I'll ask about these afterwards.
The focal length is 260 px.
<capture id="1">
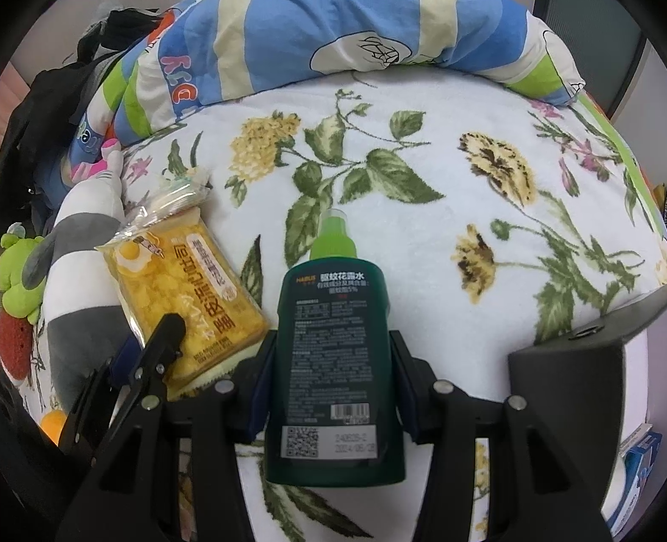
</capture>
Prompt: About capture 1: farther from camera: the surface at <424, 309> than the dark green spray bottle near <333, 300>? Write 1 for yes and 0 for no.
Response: 1

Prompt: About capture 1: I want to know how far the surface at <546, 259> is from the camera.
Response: Around 16.0 centimetres.

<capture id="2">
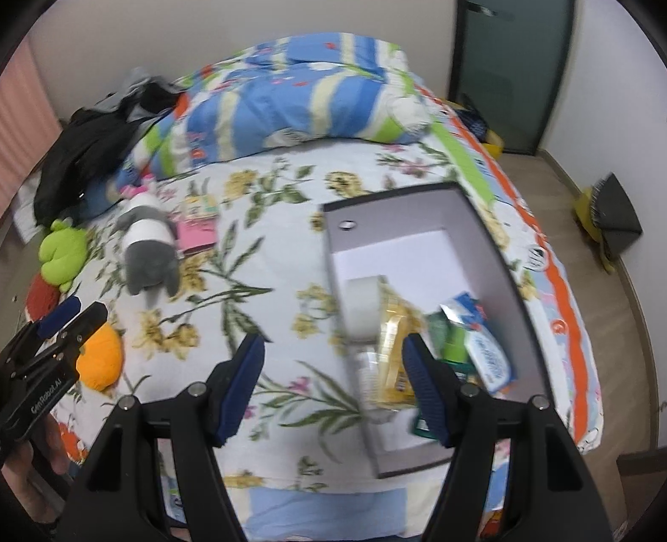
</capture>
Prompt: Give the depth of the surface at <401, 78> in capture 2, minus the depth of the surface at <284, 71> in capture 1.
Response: 46.0 centimetres.

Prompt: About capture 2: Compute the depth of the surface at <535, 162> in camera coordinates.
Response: Around 131.3 centimetres.

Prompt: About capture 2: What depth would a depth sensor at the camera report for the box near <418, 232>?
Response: Around 41.9 centimetres.

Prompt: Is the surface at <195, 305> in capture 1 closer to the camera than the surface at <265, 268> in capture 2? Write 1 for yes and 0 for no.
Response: 1

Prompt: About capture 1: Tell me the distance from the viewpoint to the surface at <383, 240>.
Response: Around 19.1 centimetres.

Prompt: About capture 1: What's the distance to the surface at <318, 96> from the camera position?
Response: Around 26.0 centimetres.

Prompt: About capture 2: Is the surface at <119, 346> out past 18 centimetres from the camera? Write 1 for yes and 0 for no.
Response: 1

